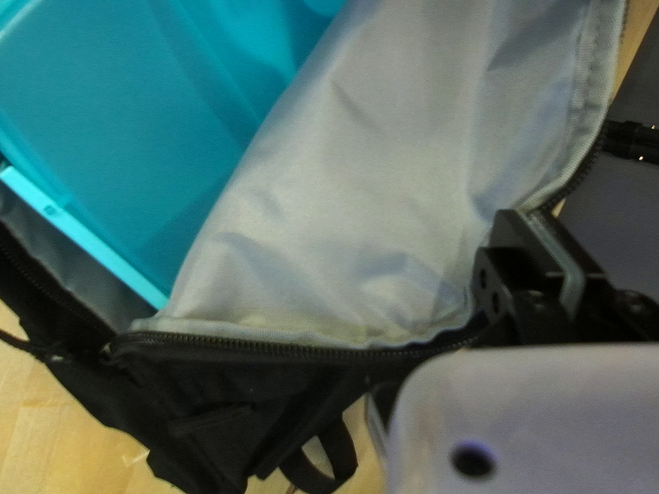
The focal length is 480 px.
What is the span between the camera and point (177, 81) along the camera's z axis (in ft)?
0.62

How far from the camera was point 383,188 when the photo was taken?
0.534 ft

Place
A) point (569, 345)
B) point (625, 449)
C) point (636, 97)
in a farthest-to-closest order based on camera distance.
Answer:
point (636, 97) → point (569, 345) → point (625, 449)

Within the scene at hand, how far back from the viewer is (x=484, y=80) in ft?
0.55

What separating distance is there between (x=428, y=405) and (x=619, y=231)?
697 mm

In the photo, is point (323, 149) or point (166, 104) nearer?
point (323, 149)

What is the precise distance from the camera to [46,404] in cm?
30.4

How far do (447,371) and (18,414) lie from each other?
30.6 cm

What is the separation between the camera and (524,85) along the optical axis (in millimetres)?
165

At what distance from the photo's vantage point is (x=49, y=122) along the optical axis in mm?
164

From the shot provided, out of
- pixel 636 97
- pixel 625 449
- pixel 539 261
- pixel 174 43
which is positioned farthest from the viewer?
pixel 636 97

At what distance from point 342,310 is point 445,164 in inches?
2.45

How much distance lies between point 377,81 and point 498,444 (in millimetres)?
126

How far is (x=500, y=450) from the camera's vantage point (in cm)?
7.1

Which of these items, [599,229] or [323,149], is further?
[599,229]

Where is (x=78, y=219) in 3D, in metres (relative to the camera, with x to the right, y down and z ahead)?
(-0.094, -0.010, 0.181)

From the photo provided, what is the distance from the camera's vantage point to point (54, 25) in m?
0.16

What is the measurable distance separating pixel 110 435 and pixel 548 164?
1.073 ft

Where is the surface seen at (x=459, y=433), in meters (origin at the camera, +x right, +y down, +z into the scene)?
(0.020, 0.029, 0.075)

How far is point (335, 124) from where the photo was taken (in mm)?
160

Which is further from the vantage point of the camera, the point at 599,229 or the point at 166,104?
the point at 599,229

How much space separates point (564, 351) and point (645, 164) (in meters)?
0.69

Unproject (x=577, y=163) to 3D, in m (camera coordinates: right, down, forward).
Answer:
(0.083, -0.028, 0.159)
